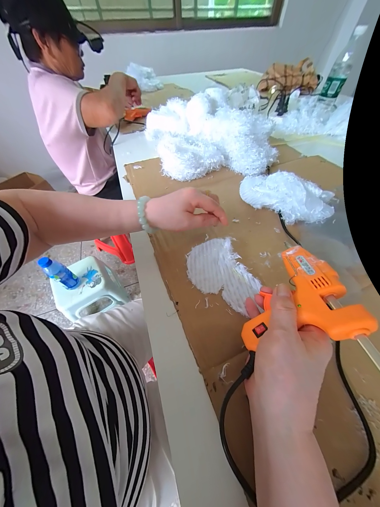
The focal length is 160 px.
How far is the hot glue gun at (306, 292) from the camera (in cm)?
19.4
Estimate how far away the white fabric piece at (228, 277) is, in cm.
25.8
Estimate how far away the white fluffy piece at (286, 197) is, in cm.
33.2
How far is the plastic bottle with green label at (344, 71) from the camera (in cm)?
59.4
